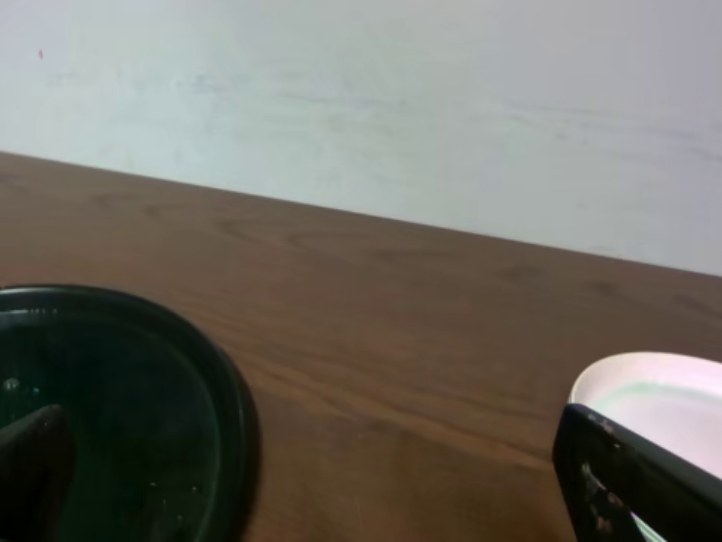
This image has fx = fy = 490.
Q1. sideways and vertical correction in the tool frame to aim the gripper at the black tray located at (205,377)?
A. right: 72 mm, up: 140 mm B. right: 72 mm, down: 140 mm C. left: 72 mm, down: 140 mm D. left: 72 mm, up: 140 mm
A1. C

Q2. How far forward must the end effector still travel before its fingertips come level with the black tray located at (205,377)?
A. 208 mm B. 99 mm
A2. A

